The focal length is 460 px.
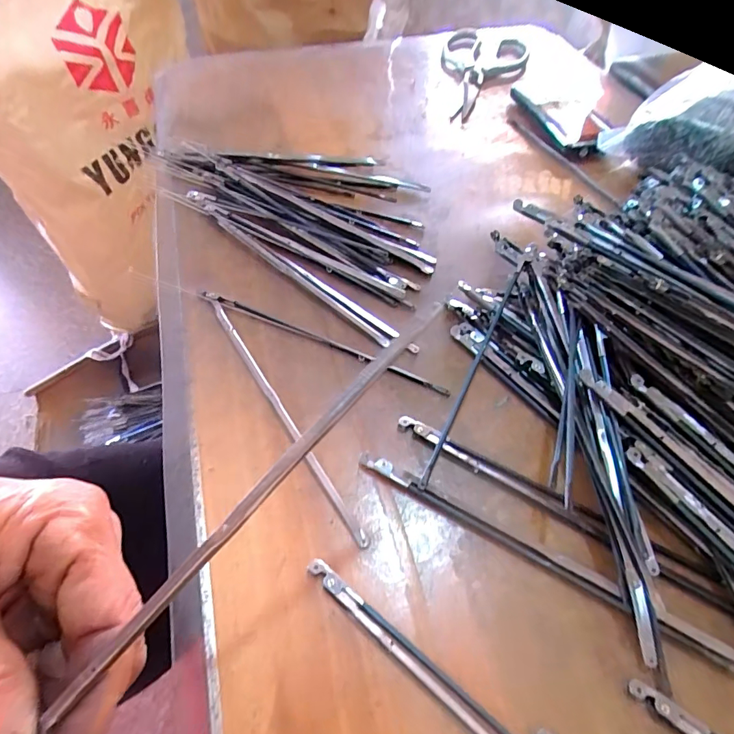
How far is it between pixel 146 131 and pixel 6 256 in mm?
757

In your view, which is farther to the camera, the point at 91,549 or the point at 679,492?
the point at 679,492

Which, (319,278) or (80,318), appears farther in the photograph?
(80,318)

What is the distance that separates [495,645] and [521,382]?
13.1 centimetres

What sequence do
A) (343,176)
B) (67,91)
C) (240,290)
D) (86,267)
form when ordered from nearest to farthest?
(240,290) < (343,176) < (67,91) < (86,267)

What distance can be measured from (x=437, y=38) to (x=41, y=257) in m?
1.156

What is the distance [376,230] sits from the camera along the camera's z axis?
1.111 feet

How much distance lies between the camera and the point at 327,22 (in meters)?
0.816

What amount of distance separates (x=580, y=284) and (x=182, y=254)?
0.259m

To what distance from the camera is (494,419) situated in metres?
0.249

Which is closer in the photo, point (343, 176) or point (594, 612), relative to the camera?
point (594, 612)

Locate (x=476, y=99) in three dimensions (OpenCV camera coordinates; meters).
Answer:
(0.114, -0.279, 0.481)

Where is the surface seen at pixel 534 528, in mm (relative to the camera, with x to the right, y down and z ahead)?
(77, 75, 214)

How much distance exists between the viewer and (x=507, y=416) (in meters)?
0.251

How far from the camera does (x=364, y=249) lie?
322 millimetres

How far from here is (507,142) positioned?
436mm

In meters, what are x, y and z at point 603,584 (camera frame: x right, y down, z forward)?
(0.101, 0.093, 0.198)

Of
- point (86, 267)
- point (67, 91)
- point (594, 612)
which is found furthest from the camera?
point (86, 267)

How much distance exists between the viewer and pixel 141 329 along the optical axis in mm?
942

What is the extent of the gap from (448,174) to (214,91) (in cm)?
26.7

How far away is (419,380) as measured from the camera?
262 millimetres

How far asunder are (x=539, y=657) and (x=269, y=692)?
0.106m

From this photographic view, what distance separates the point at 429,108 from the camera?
46.3 centimetres
